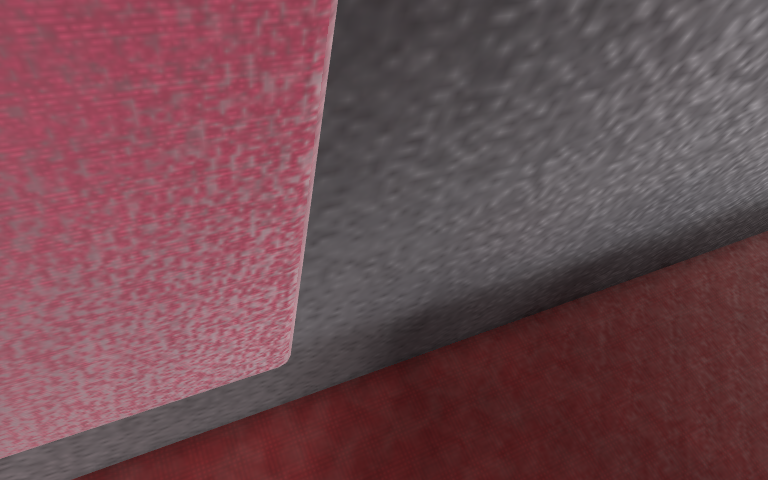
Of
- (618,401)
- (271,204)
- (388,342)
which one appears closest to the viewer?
(271,204)

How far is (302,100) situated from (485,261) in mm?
592

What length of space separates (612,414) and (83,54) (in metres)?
1.088

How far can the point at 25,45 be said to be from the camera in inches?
4.83

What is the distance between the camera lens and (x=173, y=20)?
0.434 ft

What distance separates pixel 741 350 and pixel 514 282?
2.178 ft

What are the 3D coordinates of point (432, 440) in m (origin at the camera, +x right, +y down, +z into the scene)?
(0.084, 0.349, 0.916)

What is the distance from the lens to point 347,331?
2.427 feet

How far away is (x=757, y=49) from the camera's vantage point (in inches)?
21.60

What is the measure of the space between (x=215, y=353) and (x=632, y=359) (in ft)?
3.319

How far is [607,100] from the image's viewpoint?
0.510 meters

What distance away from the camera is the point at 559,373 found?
1.038 m

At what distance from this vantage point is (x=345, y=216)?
19.29 inches

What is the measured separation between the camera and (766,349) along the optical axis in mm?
1173

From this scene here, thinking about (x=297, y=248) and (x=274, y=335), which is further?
(x=274, y=335)

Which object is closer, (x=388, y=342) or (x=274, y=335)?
(x=274, y=335)

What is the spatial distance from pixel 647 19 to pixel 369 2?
0.258 m

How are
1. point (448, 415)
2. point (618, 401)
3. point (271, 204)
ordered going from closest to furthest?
point (271, 204) < point (448, 415) < point (618, 401)

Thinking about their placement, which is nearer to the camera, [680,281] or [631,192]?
[631,192]

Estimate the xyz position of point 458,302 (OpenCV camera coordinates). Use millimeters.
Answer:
(118, 99, 835)

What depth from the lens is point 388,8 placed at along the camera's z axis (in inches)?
12.50

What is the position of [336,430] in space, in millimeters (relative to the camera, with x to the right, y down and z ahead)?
(-81, 324, 894)

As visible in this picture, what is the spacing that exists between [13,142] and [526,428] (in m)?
0.969
